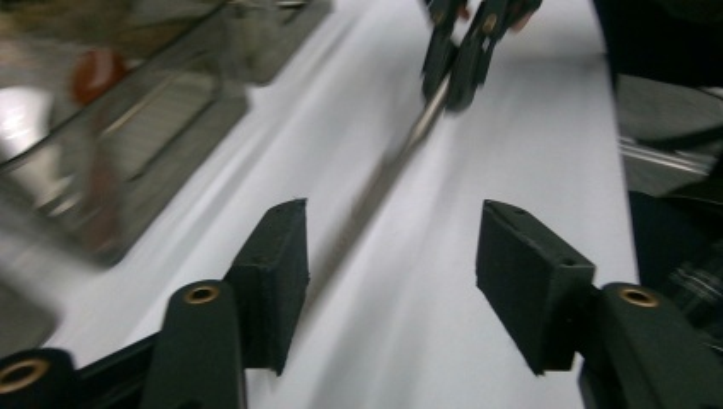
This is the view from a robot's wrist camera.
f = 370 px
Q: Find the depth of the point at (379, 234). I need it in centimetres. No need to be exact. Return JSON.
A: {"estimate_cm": 21}
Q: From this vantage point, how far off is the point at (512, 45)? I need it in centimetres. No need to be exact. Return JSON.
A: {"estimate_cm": 34}
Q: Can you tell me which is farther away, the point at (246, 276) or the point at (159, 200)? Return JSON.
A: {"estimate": "point at (159, 200)"}
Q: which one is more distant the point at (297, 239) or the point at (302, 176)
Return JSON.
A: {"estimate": "point at (302, 176)"}
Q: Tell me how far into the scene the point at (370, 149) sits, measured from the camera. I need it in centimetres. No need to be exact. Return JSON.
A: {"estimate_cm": 25}
